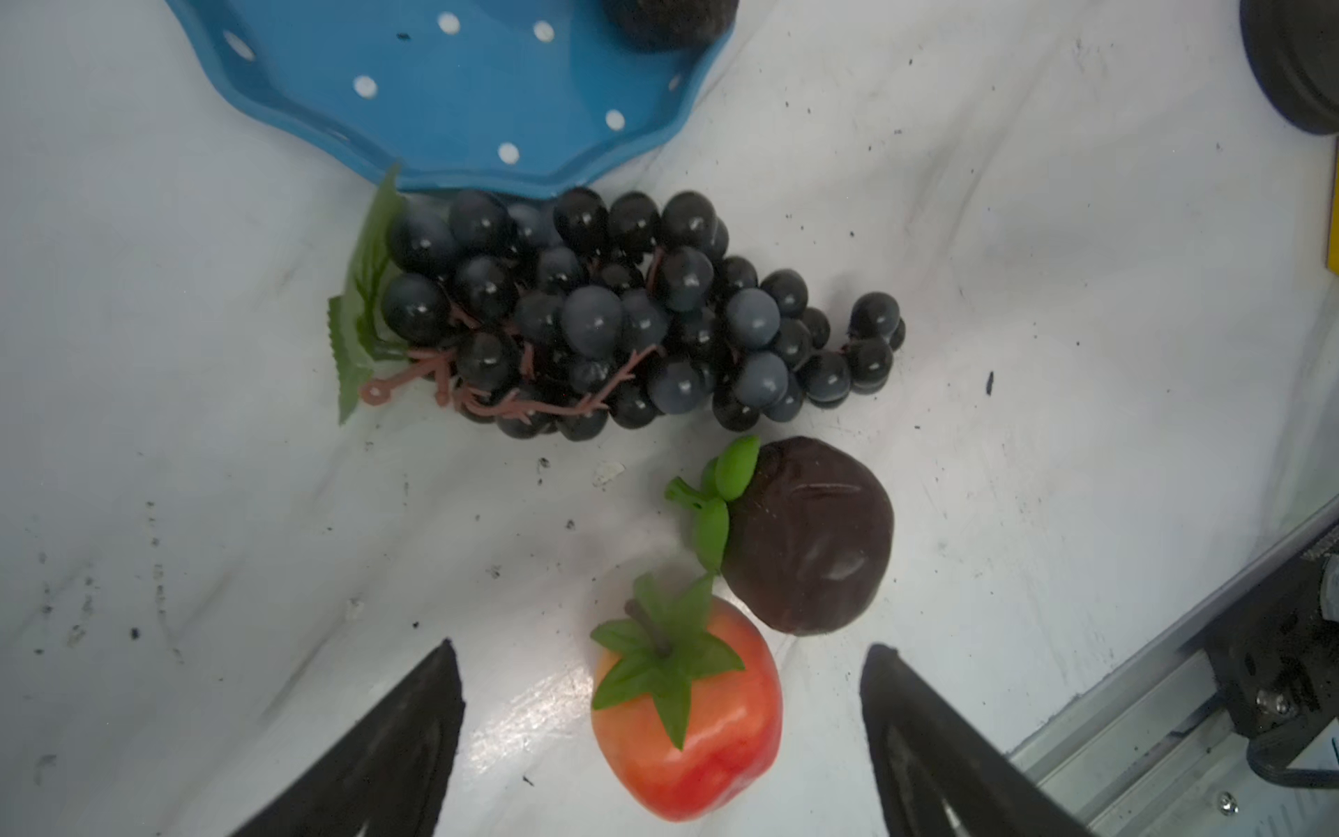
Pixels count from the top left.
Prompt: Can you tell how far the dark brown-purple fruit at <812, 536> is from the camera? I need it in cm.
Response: Close to 13.6 centimeters.

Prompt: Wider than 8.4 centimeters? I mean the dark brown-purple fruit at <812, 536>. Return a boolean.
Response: False

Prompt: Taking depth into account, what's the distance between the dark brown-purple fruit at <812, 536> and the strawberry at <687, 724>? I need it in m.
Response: I'd say 0.059 meters.

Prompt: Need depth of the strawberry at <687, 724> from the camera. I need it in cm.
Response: Roughly 12.7 centimeters.

